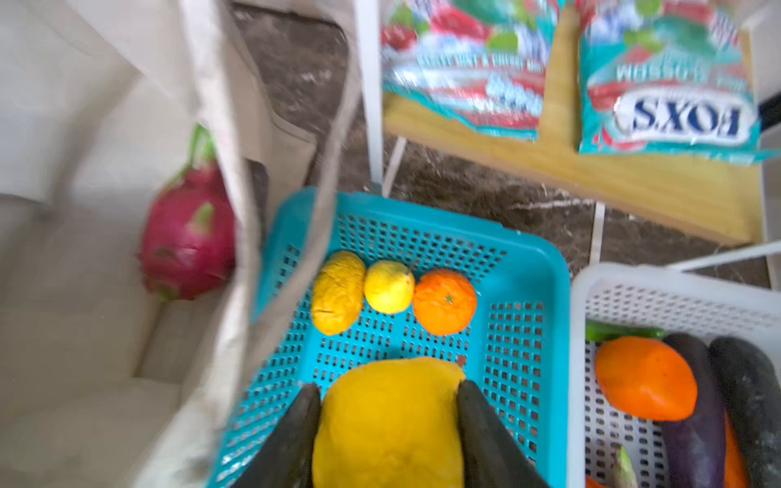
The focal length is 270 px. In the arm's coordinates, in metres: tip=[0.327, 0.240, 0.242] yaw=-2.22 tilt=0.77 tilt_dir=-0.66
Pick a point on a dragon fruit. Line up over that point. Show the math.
Dragon fruit: pixel (188, 242)
Going straight down, the gripper lands at: (387, 397)
Gap right in the image: about -0.183 m
Gap up in the image: about 0.096 m
Image right, in the arm's axes = (cos(yaw), sin(yaw)) = (cos(-2.22), sin(-2.22)) = (-0.605, -0.797)
Image up, in the arm's axes = (-sin(yaw), cos(yaw)) = (0.797, -0.605)
Move = gap right * image right + gap up * image up = -0.183 * (-0.605, -0.797) + 0.096 * (0.797, -0.605) = (0.187, 0.088) m
Goal = tip + move = (0.327, 0.240) + (0.187, 0.088) = (0.514, 0.328) m
Length of the move = sqrt(0.187^2 + 0.088^2) = 0.207 m
Already lined up (within 0.02 m)? 0.207 >= 0.02, so no
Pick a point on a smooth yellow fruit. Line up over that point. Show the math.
Smooth yellow fruit: pixel (386, 441)
Going straight down, the gripper lands at: (387, 397)
Gap right in the image: about 0.000 m
Gap up in the image: about -0.005 m
Image right, in the arm's axes = (cos(yaw), sin(yaw)) = (cos(-2.22), sin(-2.22)) = (-0.605, -0.797)
Image up, in the arm's axes = (-sin(yaw), cos(yaw)) = (0.797, -0.605)
Move = gap right * image right + gap up * image up = 0.000 * (-0.605, -0.797) + (-0.005) * (0.797, -0.605) = (-0.004, 0.003) m
Goal = tip + move = (0.327, 0.240) + (-0.004, 0.003) = (0.323, 0.243) m
Length of the move = sqrt((-0.004)^2 + 0.003^2) = 0.005 m
Already lined up (within 0.02 m)? 0.005 < 0.02, so yes
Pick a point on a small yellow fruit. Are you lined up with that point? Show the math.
Small yellow fruit: pixel (389, 285)
Going straight down, the gripper lands at: (387, 397)
Gap right in the image: about 0.004 m
Gap up in the image: about 0.062 m
Image right, in the arm's axes = (cos(yaw), sin(yaw)) = (cos(-2.22), sin(-2.22)) = (-0.605, -0.797)
Image up, in the arm's axes = (-sin(yaw), cos(yaw)) = (0.797, -0.605)
Move = gap right * image right + gap up * image up = 0.004 * (-0.605, -0.797) + 0.062 * (0.797, -0.605) = (0.047, -0.041) m
Goal = tip + move = (0.327, 0.240) + (0.047, -0.041) = (0.374, 0.199) m
Length of the move = sqrt(0.047^2 + (-0.041)^2) = 0.062 m
Lined up (within 0.02 m)? 0.062 >= 0.02, so no
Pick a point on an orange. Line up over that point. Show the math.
Orange: pixel (446, 299)
Going straight down, the gripper lands at: (387, 397)
Gap right in the image: about 0.061 m
Gap up in the image: about 0.050 m
Image right, in the arm's axes = (cos(yaw), sin(yaw)) = (cos(-2.22), sin(-2.22)) = (-0.605, -0.797)
Image up, in the arm's axes = (-sin(yaw), cos(yaw)) = (0.797, -0.605)
Move = gap right * image right + gap up * image up = 0.061 * (-0.605, -0.797) + 0.050 * (0.797, -0.605) = (0.003, -0.079) m
Goal = tip + move = (0.327, 0.240) + (0.003, -0.079) = (0.330, 0.161) m
Length of the move = sqrt(0.003^2 + (-0.079)^2) = 0.079 m
Already lined up (within 0.02 m)? 0.079 >= 0.02, so no
